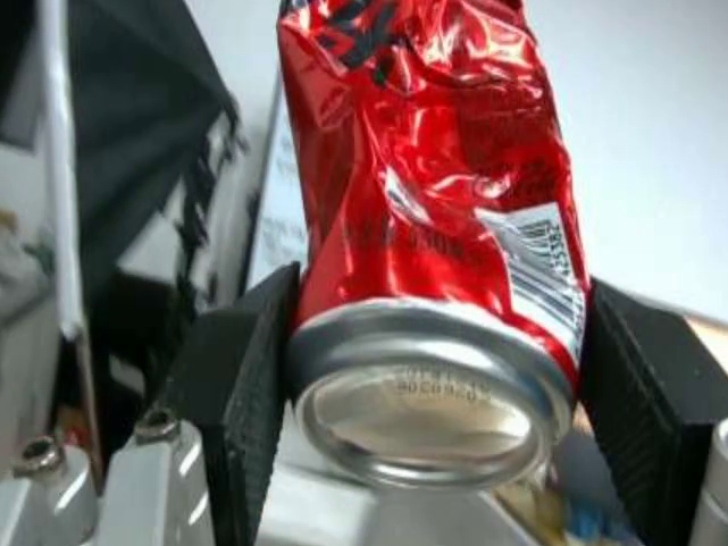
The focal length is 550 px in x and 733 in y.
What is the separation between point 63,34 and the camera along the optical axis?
0.930m

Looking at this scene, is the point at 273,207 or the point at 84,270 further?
the point at 273,207

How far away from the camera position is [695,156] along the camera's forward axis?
269.8 centimetres

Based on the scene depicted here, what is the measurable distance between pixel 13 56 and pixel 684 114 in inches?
110.13

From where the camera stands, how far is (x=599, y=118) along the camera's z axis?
2655mm

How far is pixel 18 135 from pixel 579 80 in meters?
2.353

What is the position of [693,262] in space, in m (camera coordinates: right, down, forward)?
(1.671, -0.038, 2.730)

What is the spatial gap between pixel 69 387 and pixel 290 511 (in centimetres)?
242.4

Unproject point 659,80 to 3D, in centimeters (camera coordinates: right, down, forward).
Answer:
(145.5, -71.2, 266.5)

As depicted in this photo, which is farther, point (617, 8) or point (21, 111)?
point (617, 8)

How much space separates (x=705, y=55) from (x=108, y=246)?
2816mm

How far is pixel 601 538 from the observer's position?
1296 mm

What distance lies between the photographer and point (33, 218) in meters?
2.138

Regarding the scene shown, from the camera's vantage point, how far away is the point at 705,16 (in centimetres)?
265.8

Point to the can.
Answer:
[428, 158]

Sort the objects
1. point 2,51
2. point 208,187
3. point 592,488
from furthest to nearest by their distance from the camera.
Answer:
point 208,187, point 592,488, point 2,51

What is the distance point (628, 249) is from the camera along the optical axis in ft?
8.886

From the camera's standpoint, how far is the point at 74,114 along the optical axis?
3.220 ft
